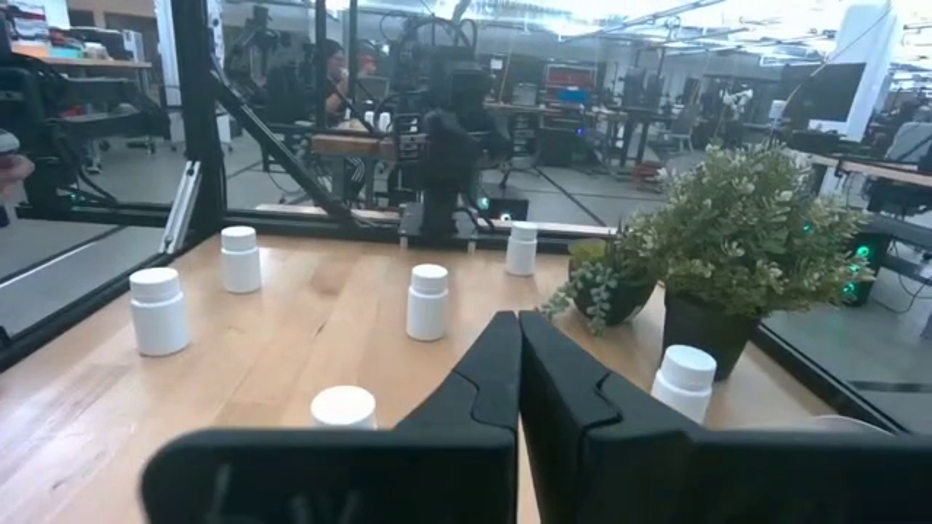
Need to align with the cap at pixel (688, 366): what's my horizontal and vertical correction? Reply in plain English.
About 6.0in to the right and 5.4in down.
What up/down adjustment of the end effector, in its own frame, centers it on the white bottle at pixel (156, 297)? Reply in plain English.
Move 4.4in down.
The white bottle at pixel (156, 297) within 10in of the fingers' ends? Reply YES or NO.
NO
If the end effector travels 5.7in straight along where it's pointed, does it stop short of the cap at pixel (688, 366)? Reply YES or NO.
YES
